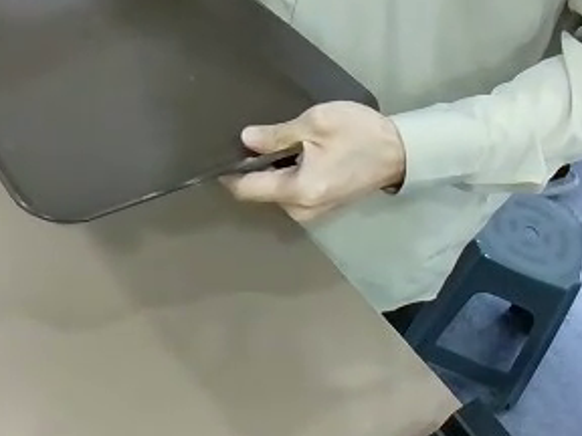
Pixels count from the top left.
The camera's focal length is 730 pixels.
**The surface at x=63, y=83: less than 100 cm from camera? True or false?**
true

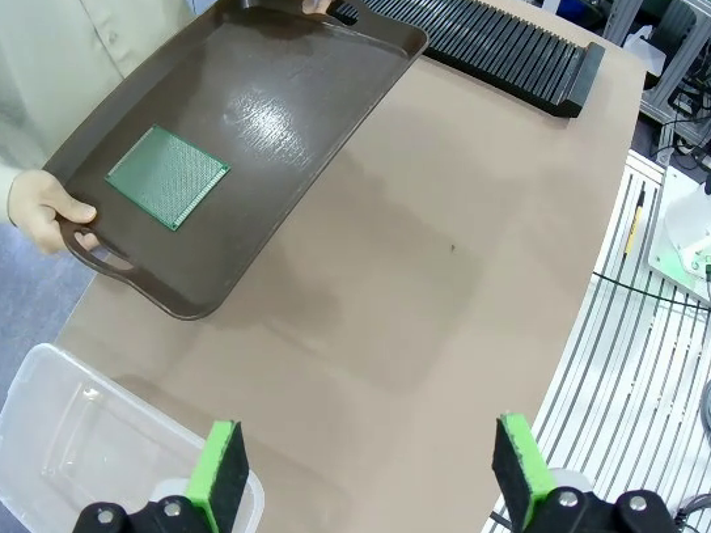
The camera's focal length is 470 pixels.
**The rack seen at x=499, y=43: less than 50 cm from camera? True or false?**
false

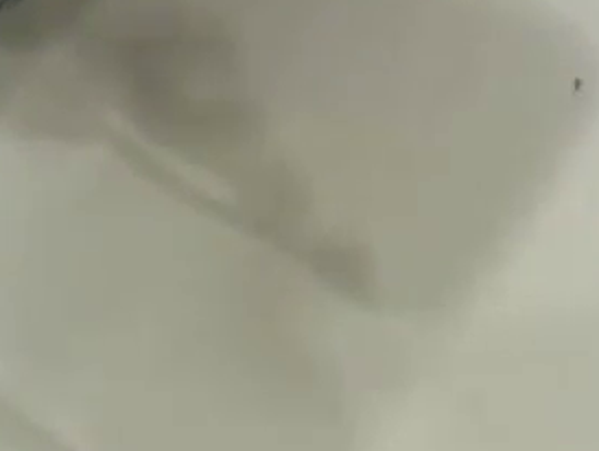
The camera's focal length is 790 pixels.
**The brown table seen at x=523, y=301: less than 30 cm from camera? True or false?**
false

